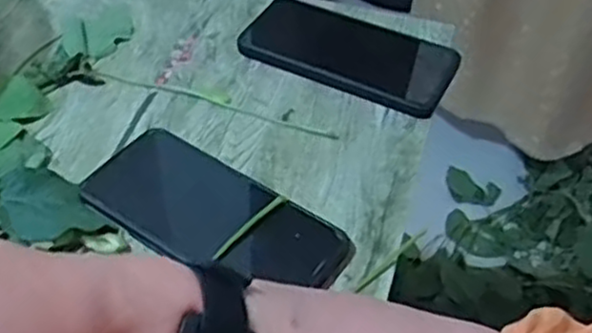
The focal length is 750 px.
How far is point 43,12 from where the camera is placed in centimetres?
62.2

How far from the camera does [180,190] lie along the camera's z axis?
1.579 feet

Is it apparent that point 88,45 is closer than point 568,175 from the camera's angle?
Yes

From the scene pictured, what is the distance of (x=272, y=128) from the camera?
54.1 centimetres

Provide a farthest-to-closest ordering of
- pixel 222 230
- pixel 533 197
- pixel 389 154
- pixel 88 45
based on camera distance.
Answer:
pixel 533 197 → pixel 88 45 → pixel 389 154 → pixel 222 230

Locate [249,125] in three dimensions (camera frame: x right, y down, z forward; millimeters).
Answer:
(-34, -30, 542)

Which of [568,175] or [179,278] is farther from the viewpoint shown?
[568,175]

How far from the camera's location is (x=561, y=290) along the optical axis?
4.178 feet

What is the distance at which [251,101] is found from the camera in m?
0.56

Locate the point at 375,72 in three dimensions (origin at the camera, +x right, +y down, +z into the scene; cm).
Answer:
(6.5, -7.8, 61.5)

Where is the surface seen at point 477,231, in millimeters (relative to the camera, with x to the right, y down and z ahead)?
(349, 125, 1454)

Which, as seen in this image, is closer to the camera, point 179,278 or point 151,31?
point 179,278

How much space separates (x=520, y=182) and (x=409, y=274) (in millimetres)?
322

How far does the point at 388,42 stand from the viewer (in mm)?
604

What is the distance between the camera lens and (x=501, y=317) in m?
1.28

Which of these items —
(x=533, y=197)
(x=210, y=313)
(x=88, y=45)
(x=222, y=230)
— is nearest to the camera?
(x=210, y=313)

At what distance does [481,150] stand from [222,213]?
1141mm

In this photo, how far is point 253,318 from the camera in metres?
0.32

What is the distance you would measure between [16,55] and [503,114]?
41.69 inches

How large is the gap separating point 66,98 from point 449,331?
33.2 centimetres

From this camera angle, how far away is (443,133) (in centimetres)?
153.8

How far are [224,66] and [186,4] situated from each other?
93mm

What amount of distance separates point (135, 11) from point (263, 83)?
142mm
